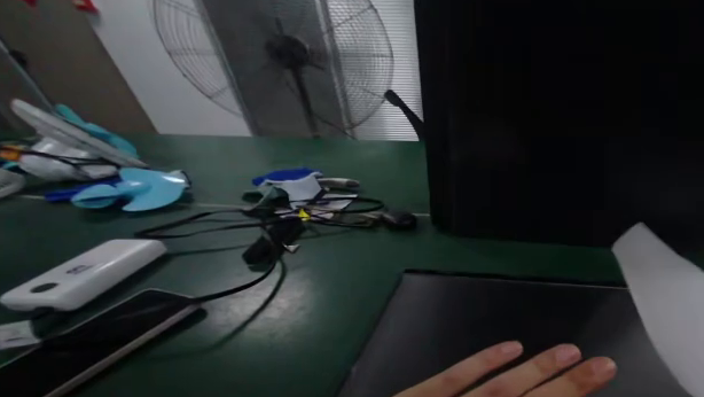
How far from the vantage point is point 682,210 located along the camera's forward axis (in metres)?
0.344

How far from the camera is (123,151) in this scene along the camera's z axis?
108.6cm

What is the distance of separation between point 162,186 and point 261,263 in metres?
0.403

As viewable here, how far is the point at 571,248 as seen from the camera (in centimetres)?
39.7

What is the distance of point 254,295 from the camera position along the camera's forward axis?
0.442m

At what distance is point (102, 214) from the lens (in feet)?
2.684

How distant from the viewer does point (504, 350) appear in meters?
0.171

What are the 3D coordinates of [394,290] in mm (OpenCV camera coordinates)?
(46, 139, 404)

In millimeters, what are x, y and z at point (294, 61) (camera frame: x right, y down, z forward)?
(-195, -716, 1771)

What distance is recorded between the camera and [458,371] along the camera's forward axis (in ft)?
0.553

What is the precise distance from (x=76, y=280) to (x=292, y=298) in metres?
0.242

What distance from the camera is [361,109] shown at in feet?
9.793

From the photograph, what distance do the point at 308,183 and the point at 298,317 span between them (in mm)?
389

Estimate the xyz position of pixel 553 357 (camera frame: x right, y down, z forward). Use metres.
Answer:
(0.104, 0.112, 0.155)

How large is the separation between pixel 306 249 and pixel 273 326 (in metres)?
0.189

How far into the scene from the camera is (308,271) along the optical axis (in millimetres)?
486
